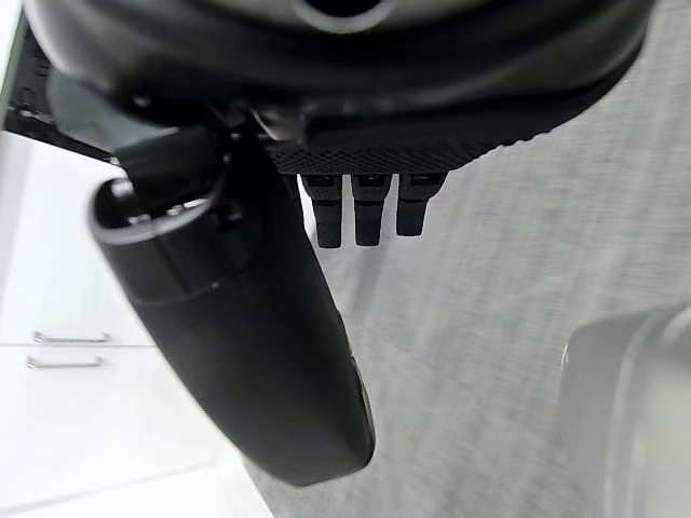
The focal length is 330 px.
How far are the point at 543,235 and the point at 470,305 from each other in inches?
7.28

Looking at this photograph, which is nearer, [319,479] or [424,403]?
[319,479]

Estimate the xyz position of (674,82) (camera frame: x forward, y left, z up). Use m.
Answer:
(0.498, -0.515, 0.287)

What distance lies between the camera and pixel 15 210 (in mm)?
602

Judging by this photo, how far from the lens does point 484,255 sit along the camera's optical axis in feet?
2.130

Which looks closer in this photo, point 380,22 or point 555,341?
point 380,22

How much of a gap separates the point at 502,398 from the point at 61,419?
0.945m

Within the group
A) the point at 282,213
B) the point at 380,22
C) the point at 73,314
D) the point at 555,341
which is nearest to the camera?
the point at 380,22

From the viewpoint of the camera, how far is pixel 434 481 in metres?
0.626

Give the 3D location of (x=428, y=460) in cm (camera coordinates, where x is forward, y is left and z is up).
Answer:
(64.3, -15.4, -39.2)

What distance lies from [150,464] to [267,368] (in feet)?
3.592

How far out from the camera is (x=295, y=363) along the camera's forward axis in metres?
0.064

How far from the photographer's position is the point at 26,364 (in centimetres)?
66.7

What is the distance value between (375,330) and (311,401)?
74.0 cm

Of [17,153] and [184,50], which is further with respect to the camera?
[17,153]

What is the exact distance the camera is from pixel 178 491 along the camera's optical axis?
93.4 centimetres

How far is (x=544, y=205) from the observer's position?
59.3 centimetres

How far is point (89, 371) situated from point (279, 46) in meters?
0.963

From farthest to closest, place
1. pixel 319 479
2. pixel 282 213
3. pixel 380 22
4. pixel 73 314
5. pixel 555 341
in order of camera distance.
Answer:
1. pixel 73 314
2. pixel 555 341
3. pixel 319 479
4. pixel 282 213
5. pixel 380 22

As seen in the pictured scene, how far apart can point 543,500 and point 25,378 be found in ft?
3.316

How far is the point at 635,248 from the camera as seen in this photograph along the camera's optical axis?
1.629ft

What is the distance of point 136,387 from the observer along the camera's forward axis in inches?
32.15

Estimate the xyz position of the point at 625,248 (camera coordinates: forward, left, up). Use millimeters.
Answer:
(505, -431, 22)
